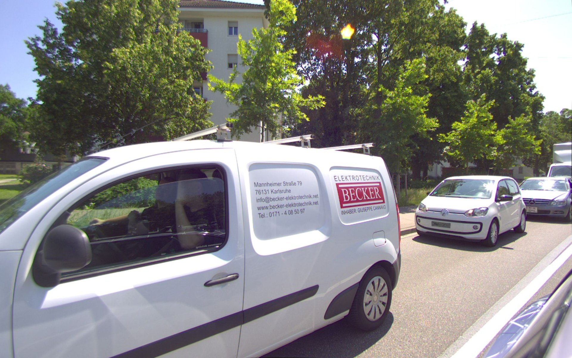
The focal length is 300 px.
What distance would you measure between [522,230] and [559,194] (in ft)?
11.7

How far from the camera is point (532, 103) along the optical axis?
107ft

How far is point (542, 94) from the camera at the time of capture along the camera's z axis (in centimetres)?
3139

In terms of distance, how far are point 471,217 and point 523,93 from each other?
35.8 m

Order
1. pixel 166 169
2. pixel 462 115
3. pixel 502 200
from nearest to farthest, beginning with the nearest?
pixel 166 169 < pixel 502 200 < pixel 462 115

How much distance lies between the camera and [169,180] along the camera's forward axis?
1583mm

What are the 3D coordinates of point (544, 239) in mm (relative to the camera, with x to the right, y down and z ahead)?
(5990, 1408, 6764)

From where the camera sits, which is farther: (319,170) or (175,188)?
(319,170)

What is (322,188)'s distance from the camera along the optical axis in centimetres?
260

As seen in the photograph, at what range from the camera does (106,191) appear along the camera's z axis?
1.64 meters

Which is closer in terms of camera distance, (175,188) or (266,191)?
(175,188)

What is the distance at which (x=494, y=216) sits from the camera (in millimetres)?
6145

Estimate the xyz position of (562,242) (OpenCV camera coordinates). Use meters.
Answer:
(6.11, 1.40, 6.44)

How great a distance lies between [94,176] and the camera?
1.53 m

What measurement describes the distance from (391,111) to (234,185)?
13.1 meters

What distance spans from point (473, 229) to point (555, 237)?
2664mm

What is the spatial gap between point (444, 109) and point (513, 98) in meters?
12.9

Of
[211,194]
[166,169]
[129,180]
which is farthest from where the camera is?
[211,194]

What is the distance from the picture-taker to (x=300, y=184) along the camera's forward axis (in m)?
2.41

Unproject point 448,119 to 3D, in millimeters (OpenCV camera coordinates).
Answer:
(13453, -4331, 23898)

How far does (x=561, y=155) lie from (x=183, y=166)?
22.6 meters

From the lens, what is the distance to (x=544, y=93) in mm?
34254

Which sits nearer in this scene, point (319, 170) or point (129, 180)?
point (129, 180)
